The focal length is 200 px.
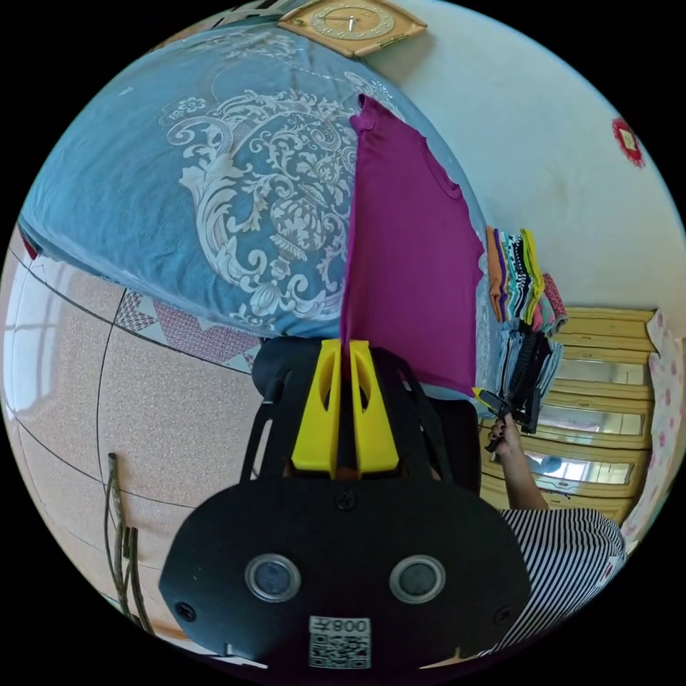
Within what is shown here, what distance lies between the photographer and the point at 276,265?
22.0 centimetres

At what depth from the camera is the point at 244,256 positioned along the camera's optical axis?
0.197 meters

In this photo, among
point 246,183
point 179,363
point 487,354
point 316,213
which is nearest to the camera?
point 246,183

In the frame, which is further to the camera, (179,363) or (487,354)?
(487,354)

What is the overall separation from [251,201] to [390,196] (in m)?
0.296

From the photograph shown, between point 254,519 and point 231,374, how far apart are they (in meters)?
0.873

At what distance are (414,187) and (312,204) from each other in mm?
344

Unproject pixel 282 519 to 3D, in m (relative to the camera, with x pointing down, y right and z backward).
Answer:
(0.047, -0.017, -0.041)

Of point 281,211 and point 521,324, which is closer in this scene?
point 281,211

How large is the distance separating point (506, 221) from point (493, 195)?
0.783 feet

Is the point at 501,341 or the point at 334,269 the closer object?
the point at 334,269

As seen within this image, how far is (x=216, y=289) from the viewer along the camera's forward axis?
0.198 m

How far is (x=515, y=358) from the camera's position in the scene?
1.135 m

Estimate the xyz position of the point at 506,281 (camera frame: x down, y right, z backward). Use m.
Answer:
(-0.375, 0.896, -0.861)

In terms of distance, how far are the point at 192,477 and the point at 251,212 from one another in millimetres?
1074

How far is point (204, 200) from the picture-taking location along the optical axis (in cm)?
15.3

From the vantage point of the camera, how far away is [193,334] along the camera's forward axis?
663mm

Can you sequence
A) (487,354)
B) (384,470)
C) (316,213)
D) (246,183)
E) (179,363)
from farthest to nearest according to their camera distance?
(487,354) > (179,363) > (316,213) > (246,183) > (384,470)

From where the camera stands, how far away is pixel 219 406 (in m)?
0.745

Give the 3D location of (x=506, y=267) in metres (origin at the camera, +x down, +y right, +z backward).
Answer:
(-0.461, 0.920, -0.861)

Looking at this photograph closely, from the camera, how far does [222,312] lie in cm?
22.7

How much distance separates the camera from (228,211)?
17.6 cm

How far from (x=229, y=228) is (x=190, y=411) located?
2.669 ft
